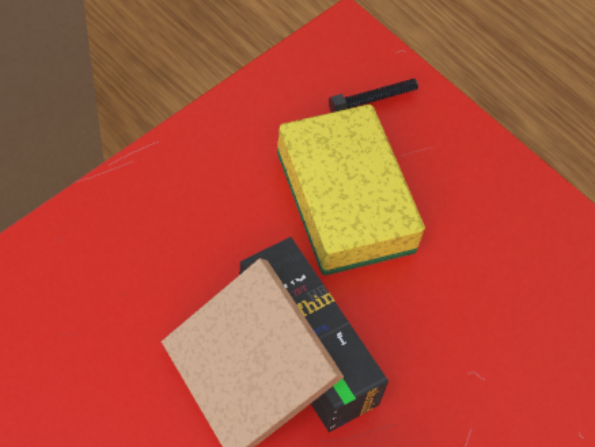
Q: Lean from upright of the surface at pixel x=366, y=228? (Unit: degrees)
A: 90
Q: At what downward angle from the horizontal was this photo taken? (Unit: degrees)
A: 59
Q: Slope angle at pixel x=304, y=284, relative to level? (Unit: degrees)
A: 0
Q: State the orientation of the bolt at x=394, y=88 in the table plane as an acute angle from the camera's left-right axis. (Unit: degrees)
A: 21
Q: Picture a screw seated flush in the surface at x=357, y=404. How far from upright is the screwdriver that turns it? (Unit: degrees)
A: 89
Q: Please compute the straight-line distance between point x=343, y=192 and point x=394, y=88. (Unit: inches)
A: 4
